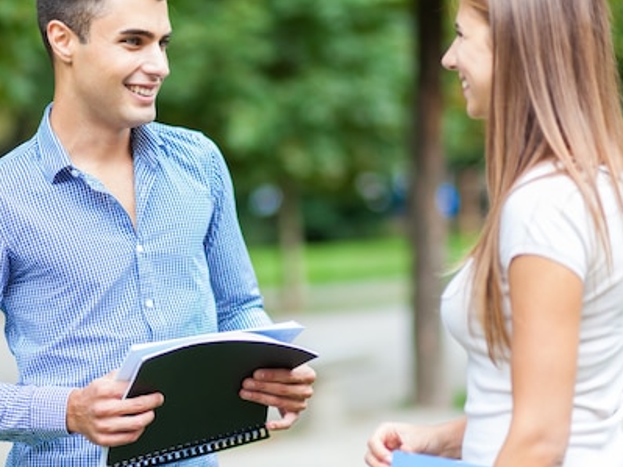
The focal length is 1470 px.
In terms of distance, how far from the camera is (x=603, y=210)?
2.30m

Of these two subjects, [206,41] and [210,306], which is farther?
[206,41]

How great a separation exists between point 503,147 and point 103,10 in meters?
0.94

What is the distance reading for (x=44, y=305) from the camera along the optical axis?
9.28 ft

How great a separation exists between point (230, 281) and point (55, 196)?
0.49 m

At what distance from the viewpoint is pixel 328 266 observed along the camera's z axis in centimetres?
3648

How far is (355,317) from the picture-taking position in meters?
22.9

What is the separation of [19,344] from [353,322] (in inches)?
759

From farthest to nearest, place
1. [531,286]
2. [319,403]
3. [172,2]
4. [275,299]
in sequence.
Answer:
1. [275,299]
2. [172,2]
3. [319,403]
4. [531,286]

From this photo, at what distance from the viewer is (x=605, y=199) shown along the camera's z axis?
2.32 meters

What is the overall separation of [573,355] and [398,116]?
21.5 meters

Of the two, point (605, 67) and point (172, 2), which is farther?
point (172, 2)

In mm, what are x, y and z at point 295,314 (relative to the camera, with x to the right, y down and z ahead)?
(-254, 1320, 23952)

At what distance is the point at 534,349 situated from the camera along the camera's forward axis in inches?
87.0

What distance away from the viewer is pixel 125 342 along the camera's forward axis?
2.85 metres

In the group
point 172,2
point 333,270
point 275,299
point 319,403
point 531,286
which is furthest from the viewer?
point 333,270

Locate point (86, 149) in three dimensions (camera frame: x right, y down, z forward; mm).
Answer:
(-458, -172, 2992)

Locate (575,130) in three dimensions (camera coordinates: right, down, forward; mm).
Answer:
(415, -162, 2342)

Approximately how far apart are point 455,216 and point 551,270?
5810 centimetres

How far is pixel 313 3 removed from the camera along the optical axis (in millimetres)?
22753

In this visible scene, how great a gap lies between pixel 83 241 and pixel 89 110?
0.95 feet

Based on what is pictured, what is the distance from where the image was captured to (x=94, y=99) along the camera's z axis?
9.65 feet
